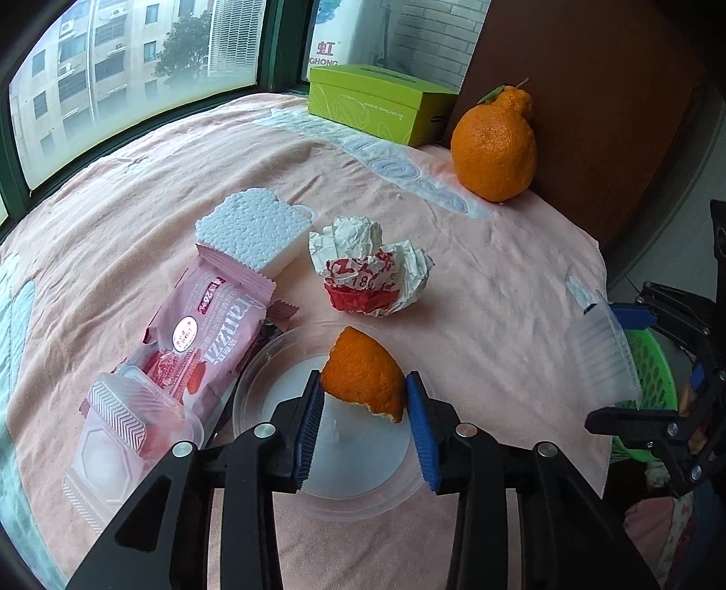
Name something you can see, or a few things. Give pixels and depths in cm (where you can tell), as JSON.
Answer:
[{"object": "green box", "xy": [381, 102], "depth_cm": 30.2}, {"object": "white foam block", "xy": [257, 232], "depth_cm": 15.8}, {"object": "green basket", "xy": [649, 386]}, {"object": "crumpled red-and-white paper wrapper", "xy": [372, 272], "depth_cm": 13.1}, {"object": "pink snack wrapper", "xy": [204, 336], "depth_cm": 12.5}, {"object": "round clear plastic lid", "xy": [272, 363]}]

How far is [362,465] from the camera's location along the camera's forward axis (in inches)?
4.60

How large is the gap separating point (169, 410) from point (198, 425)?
0.015 meters

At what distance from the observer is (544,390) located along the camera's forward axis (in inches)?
6.06

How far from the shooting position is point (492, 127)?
22.7cm

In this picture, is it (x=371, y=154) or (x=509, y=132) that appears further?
(x=371, y=154)

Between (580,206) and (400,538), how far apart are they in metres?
0.435

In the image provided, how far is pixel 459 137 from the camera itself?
25.6cm

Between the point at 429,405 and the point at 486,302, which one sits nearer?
the point at 429,405

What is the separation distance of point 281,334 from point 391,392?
64 mm

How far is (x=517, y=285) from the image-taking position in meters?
0.209

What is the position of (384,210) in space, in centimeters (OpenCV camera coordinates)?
(1.9, -8.5, 23.3)

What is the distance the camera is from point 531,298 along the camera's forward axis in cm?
20.2

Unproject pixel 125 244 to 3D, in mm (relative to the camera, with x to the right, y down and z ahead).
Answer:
(-195, -53, 164)

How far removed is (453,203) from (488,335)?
0.164m

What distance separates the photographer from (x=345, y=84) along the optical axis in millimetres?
309

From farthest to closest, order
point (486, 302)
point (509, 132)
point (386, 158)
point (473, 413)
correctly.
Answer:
point (386, 158) → point (509, 132) → point (486, 302) → point (473, 413)

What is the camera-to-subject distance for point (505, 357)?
6.47 inches
